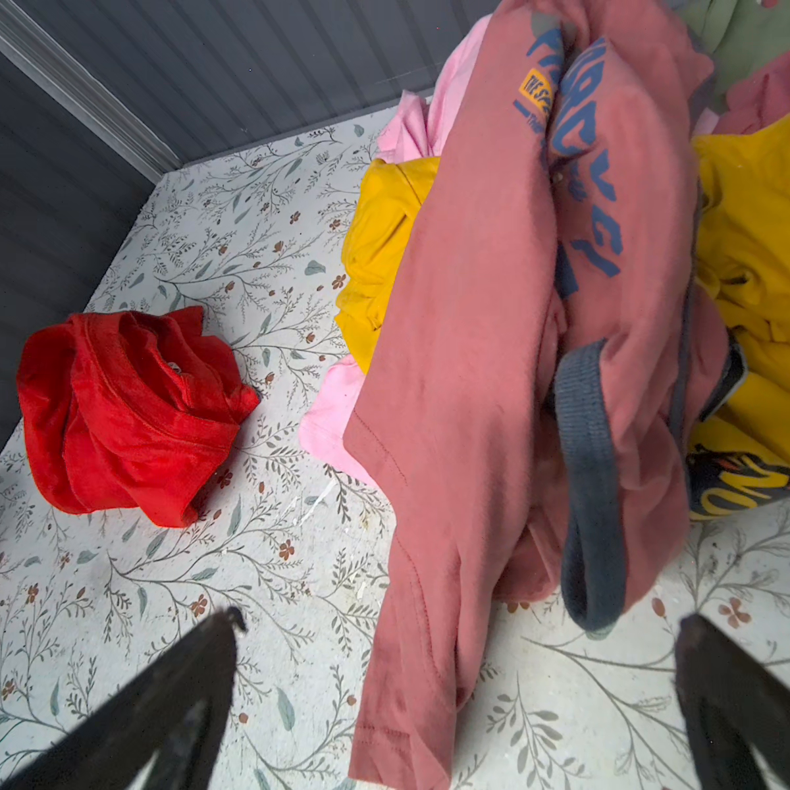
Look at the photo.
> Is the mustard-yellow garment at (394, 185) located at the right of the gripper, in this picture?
nope
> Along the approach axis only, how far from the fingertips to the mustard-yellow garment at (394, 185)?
0.283 metres
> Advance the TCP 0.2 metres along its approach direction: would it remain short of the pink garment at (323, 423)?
yep
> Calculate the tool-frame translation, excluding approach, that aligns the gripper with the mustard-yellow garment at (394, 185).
left 0.041 metres and up 0.064 metres
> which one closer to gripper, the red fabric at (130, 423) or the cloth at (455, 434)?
the cloth
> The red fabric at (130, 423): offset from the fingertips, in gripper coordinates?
left 0.259 metres, down 0.100 metres and forward 0.247 metres
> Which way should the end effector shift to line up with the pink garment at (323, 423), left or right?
left
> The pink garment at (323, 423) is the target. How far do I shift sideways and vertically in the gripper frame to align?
left 0.104 metres and down 0.100 metres
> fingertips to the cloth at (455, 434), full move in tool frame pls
right 0.002 metres, down 0.026 metres and forward 0.115 metres
